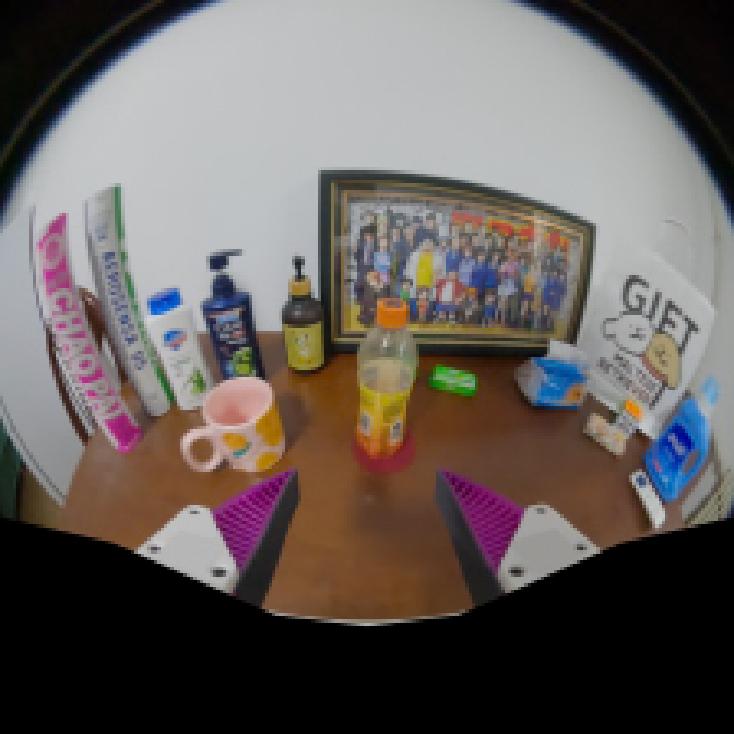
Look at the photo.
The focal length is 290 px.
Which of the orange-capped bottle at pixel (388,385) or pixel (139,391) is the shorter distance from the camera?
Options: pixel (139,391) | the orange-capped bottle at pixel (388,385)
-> the orange-capped bottle at pixel (388,385)
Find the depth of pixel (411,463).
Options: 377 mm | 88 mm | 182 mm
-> 377 mm
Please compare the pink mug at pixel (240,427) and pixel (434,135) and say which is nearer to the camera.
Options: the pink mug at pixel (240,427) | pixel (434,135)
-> the pink mug at pixel (240,427)
